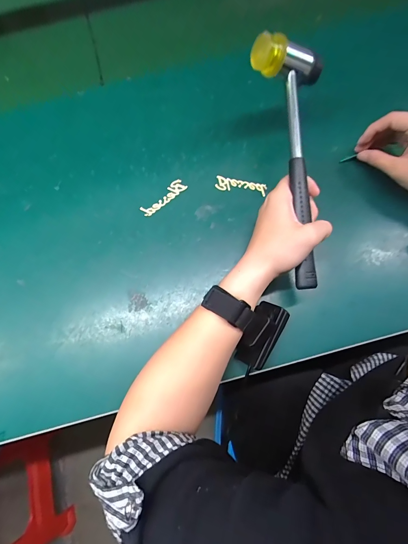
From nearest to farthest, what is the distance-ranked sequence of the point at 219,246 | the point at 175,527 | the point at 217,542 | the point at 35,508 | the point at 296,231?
the point at 217,542, the point at 175,527, the point at 296,231, the point at 219,246, the point at 35,508

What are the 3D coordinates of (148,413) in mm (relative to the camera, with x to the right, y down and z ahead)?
(-48, 123, 252)

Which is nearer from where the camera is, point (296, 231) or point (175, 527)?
point (175, 527)

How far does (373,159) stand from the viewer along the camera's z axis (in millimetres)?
358

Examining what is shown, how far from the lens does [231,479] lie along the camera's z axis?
182mm

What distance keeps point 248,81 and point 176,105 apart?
10.6cm

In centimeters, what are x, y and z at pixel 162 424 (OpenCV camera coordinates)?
(-3.6, 13.3, 25.3)

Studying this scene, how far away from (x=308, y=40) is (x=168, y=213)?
0.503 metres

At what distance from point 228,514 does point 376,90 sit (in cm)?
79.4

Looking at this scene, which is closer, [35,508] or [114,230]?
[114,230]

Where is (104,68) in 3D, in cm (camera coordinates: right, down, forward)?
(-15.6, -31.9, 45.6)

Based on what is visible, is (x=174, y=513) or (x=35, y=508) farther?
(x=35, y=508)

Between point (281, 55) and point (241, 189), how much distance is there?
14.4cm

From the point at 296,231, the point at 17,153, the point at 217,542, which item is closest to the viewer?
the point at 217,542

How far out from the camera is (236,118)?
1.338ft

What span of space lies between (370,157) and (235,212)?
0.178m

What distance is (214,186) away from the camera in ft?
1.250

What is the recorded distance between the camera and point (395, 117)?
1.039ft

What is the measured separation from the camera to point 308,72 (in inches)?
12.54

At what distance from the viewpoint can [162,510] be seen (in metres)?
0.177

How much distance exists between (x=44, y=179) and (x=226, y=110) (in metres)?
0.269

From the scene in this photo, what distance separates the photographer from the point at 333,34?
54.2 centimetres

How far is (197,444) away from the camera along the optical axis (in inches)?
9.03
